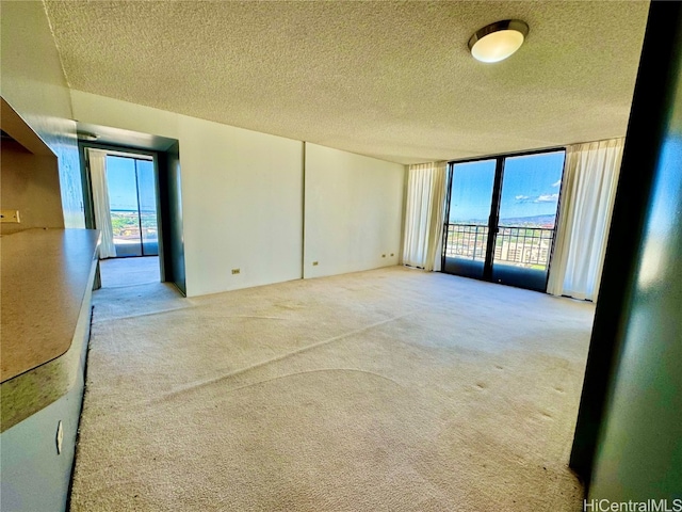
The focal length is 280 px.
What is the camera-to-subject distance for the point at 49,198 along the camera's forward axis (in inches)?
79.9

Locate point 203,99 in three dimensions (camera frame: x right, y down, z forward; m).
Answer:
(-1.46, -1.65, 2.97)

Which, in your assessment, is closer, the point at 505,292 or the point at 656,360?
the point at 656,360

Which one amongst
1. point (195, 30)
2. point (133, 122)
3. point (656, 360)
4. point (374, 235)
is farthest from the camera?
point (374, 235)

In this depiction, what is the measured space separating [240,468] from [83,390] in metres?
1.27

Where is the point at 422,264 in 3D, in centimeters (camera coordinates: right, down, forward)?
(180, 18, 620)

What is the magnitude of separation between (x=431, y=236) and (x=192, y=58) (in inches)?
197

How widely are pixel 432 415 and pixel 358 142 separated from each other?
3.98 meters

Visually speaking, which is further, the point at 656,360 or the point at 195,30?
the point at 195,30

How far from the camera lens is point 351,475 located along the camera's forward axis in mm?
1297

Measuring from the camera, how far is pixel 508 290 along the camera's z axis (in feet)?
15.1

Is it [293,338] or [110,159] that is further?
[110,159]

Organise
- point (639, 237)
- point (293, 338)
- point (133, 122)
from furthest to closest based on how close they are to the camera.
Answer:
point (133, 122) > point (293, 338) > point (639, 237)

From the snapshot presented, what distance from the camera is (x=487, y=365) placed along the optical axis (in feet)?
7.45

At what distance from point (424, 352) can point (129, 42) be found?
10.8 ft

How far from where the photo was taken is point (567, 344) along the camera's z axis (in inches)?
107

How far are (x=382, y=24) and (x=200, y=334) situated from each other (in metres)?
2.85

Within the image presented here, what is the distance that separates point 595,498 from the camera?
3.57 ft

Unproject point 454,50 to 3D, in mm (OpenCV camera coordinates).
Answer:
(788, -1424, 1954)

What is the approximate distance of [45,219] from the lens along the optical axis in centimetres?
203

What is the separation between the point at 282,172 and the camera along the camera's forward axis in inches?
176

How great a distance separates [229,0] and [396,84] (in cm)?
144

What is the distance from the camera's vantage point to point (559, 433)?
159 cm
